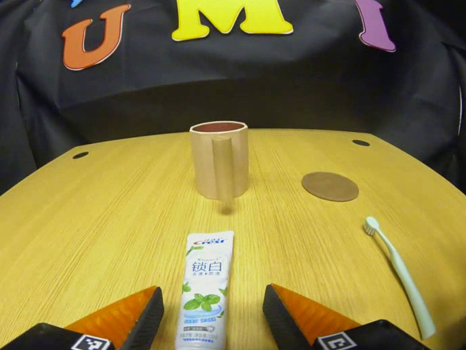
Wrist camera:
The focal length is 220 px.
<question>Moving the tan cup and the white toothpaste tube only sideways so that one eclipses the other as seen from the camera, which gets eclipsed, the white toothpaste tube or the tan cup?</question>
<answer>The tan cup.</answer>
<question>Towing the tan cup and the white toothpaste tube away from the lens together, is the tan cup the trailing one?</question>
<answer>No.</answer>
